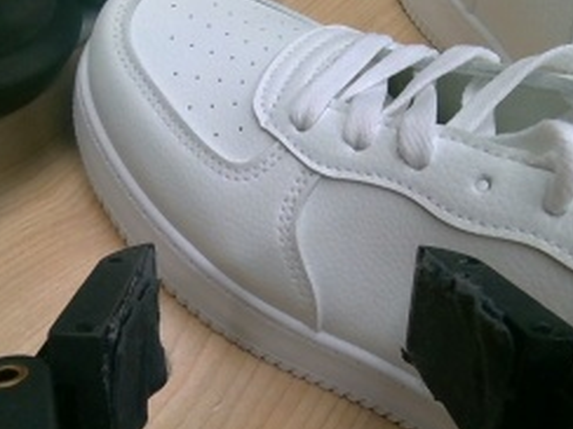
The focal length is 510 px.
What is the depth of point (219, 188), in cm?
14.8
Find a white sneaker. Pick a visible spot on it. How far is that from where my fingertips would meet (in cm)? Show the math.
Where the fingertips would meet: at (280, 285), depth: about 11.2 cm
White sneaker: at (287, 176), depth: about 14.1 cm
Forward = object depth - fingertip depth = 14.1 - 11.2 = 2.9 cm
Right of the fingertips: about 0.5 cm
Down from the fingertips: about -3.0 cm
Straight-line distance = sqrt(forward^2 + right^2 + down^2) = sqrt(2.9^2 + 0.5^2 + (-3.0)^2) = 4.2 cm
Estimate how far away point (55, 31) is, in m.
0.19
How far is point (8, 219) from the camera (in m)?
0.18
